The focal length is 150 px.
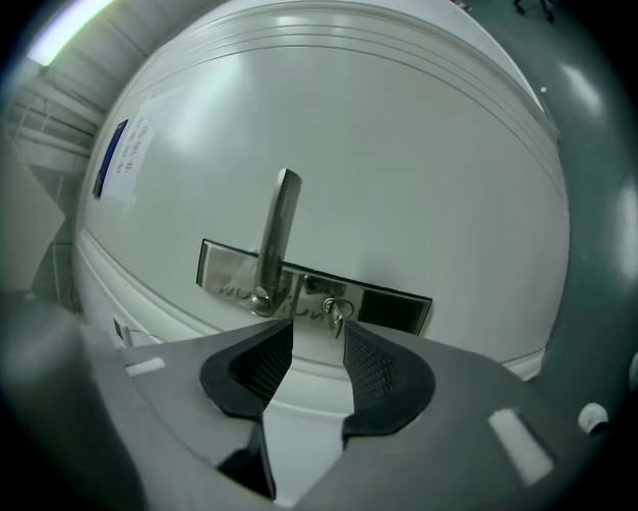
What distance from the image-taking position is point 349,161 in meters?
0.163

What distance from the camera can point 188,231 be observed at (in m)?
0.177

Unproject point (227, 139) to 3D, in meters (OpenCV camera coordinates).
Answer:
(-0.130, -0.162, 0.166)

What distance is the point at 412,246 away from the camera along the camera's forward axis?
0.170 m

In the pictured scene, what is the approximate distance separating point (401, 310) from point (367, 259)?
8.3cm

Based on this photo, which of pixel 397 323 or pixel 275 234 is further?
pixel 397 323

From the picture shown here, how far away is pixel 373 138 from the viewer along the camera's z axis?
159 mm

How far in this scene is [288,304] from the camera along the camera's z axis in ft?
0.567

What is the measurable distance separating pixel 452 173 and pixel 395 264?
6.20 inches

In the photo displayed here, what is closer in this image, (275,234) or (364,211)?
(275,234)

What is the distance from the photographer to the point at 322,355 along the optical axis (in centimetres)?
17.9

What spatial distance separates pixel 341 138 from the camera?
0.160m

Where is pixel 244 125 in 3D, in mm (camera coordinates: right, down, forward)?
(-105, -182, 163)

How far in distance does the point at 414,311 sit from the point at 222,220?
0.906 ft

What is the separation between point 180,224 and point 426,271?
34.6 cm

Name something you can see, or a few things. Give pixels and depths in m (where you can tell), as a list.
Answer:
- steel lock plate [395, 309]: 0.177 m
- small silver key [336, 311]
- lever handle [278, 233]: 0.131 m

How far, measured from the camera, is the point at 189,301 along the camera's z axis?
185 mm
